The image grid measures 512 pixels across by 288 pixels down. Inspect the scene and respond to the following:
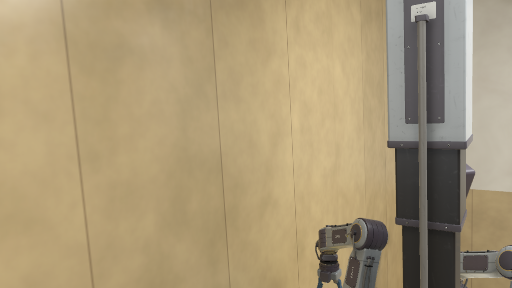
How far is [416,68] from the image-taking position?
76.7 centimetres

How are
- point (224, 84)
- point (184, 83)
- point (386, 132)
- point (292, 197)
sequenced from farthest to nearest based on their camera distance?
point (386, 132) > point (292, 197) > point (224, 84) > point (184, 83)

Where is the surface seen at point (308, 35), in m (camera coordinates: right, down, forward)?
(0.227, -0.469, 1.621)

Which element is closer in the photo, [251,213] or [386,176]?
[251,213]

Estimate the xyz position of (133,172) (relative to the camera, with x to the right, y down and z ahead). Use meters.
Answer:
(-0.287, 0.067, 0.878)

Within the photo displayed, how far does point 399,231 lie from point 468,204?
60.5cm

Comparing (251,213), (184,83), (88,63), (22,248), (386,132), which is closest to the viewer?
(22,248)

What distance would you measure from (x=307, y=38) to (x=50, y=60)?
3.696 ft

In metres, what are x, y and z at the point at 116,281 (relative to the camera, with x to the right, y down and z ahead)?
(-0.314, 0.309, 0.844)

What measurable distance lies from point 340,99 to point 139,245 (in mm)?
1347

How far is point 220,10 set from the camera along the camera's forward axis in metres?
1.131

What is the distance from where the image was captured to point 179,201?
1.001 meters

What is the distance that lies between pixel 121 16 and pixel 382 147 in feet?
6.959

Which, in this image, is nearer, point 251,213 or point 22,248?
point 22,248

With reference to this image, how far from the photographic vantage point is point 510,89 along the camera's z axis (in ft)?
9.145

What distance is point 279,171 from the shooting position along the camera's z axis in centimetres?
143.3

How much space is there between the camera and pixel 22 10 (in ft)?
2.211

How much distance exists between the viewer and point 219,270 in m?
1.144

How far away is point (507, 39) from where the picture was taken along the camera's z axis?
108.67 inches

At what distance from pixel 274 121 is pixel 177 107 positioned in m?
0.492

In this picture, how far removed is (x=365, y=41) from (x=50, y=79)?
1.924 meters

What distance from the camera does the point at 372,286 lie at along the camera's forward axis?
102.4cm

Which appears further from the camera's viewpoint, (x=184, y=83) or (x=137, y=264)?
(x=184, y=83)
